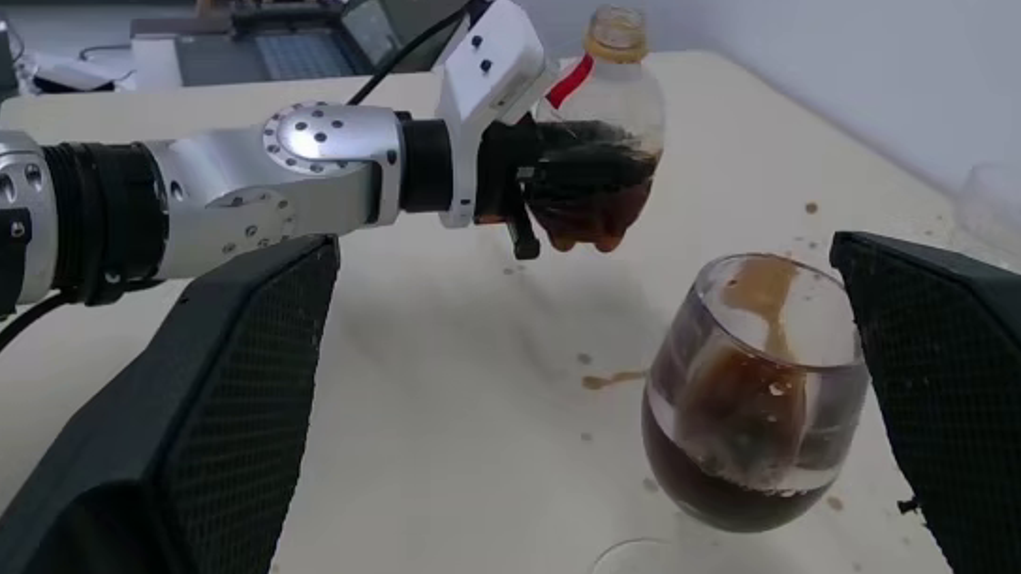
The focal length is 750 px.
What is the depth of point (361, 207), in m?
0.348
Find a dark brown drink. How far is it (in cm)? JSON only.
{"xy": [736, 509], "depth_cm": 23.8}
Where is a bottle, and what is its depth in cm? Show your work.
Position in the image: (598, 117)
Endpoints: (588, 242), (609, 8)
Size in pixels = √((609 - 588)² + (242 - 8)²) = 235 px
Actual size ≈ 12.8 cm
Distance = focal length × actual size / size in pixels = 750 × 12.8 / 235 = 40.9 cm
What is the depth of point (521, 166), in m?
0.367
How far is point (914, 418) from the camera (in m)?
0.084
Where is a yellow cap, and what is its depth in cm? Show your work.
Position in the image: (615, 38)
Endpoints: (585, 34), (645, 34)
Size in pixels = 645 - 585 = 60 px
Actual size ≈ 3.0 cm
Distance = focal length × actual size / size in pixels = 750 × 3.0 / 60 = 37.5 cm
